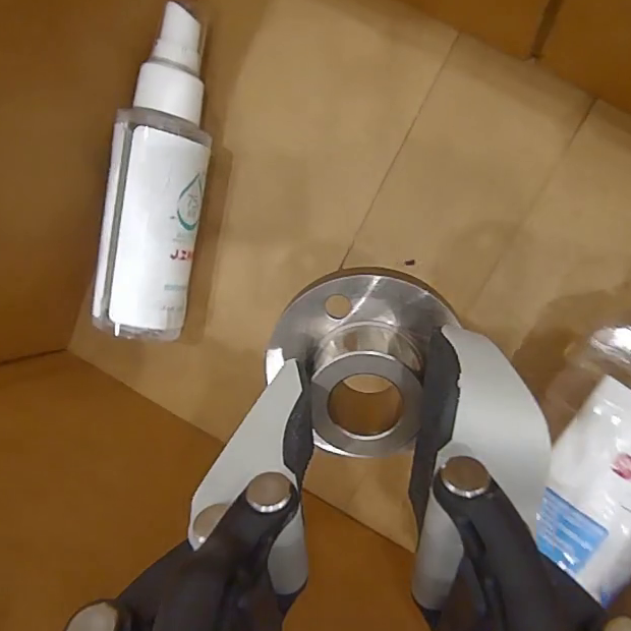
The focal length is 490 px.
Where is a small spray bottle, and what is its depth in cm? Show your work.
Position in the image: (156, 230)
Endpoints: (136, 339), (181, 1)
Apparent size = √((181 - 136)² + (339 - 1)²) = 341 px
Physical size ≈ 13.9 cm
Distance = focal length · physical size / apparent size = 490 · 13.9 / 341 = 20.0 cm
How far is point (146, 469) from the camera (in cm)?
21.1
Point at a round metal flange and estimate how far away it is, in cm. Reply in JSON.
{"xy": [361, 361], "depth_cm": 12.9}
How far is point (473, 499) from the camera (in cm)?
8.3
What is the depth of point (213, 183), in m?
0.227
